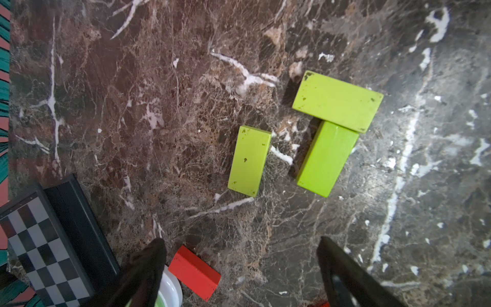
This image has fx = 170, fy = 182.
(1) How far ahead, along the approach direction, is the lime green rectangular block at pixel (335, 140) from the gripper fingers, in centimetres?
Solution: 6.8
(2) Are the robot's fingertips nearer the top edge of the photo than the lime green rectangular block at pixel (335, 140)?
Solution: no
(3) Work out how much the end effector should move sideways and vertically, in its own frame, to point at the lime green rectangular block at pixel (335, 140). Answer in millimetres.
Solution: right by 78, then up by 30
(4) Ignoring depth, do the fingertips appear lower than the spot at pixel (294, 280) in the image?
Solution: no
